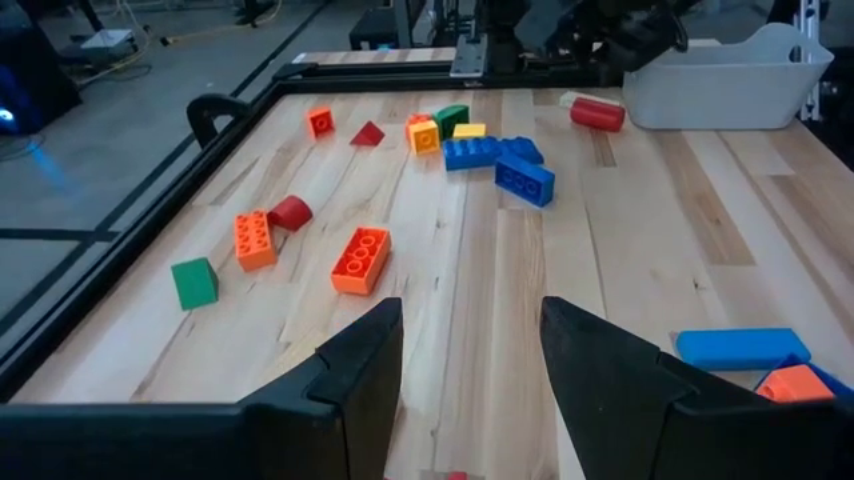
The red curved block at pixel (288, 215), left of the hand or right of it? Pretty sure it's left.
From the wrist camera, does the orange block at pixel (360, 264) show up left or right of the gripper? I'd say left.
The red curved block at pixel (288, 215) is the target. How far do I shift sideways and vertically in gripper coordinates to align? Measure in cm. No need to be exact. The gripper should go 16 centimetres left and 7 centimetres down.
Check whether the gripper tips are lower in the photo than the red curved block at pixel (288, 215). Yes.
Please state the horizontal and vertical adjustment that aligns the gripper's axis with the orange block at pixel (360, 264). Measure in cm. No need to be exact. The alignment correction needed for the orange block at pixel (360, 264) in the gripper's own frame is 7 centimetres left and 9 centimetres down.
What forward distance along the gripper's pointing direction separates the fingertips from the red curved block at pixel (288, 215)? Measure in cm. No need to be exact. Roughly 33 centimetres ahead of the tips.
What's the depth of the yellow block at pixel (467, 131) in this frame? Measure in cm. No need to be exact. 53 centimetres from the camera.
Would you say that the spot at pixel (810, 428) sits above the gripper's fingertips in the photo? No.
